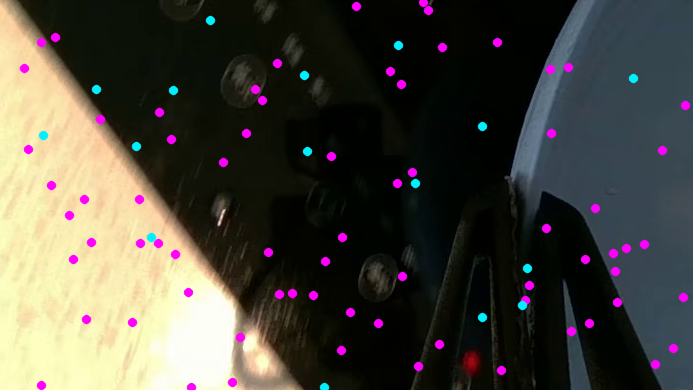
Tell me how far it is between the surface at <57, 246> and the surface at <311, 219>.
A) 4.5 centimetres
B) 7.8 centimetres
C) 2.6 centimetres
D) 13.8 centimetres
B) 7.8 centimetres
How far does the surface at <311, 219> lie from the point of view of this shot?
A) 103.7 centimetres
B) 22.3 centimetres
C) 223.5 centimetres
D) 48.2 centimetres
B) 22.3 centimetres
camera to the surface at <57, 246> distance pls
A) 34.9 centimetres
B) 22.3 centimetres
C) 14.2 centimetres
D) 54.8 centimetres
B) 22.3 centimetres
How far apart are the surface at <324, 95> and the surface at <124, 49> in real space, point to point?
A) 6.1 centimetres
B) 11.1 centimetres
A) 6.1 centimetres
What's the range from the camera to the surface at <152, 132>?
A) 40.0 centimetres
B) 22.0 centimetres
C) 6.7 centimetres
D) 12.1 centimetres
B) 22.0 centimetres
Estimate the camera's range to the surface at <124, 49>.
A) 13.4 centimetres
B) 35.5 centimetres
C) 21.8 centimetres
C) 21.8 centimetres
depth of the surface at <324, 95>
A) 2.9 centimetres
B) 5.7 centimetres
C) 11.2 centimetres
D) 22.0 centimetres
D) 22.0 centimetres
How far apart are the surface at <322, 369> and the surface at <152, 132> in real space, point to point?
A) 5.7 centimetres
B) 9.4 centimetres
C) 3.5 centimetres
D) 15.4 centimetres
B) 9.4 centimetres
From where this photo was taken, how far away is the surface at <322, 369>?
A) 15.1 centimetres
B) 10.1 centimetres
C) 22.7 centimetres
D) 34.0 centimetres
C) 22.7 centimetres
